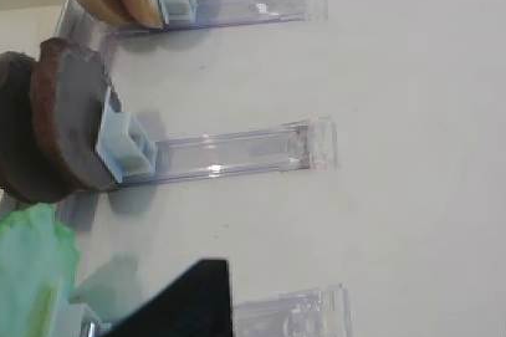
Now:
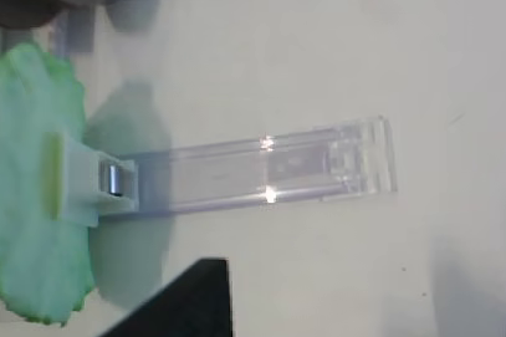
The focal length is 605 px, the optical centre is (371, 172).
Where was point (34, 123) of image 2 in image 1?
[35, 270]
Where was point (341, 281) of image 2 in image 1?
out of view
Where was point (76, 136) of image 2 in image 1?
[66, 294]
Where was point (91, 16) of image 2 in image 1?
[94, 201]
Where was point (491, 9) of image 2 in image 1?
[435, 202]
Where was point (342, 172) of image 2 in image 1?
[303, 335]
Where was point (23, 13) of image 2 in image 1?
[39, 189]
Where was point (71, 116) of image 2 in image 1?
[64, 274]
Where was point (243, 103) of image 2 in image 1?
hidden
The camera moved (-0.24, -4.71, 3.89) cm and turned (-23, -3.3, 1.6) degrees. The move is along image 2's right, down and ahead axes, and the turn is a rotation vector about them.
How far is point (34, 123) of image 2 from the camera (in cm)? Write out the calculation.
Same point in image 1: (35, 270)
Lens distortion: small
Corrected for the turn = (35, 270) rotated by (23, 3.3, -1.6) degrees = (75, 33)
Parallax in y = 33 - 123 = -90 px
Pixels from centre = 33 - 172 = -139 px
Depth = (focal length * move down - pixels from centre * move ahead) / parallax = (605 * (-4.71) - (-139) * 3.89) / (-90) = (-2849.55 - (-540.71)) / (-90) = -2308.84 / (-90) = 25.7 cm
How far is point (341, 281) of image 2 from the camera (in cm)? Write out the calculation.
Same point in image 1: out of view, so can't triangulate
Depth ≈ 28.7 cm
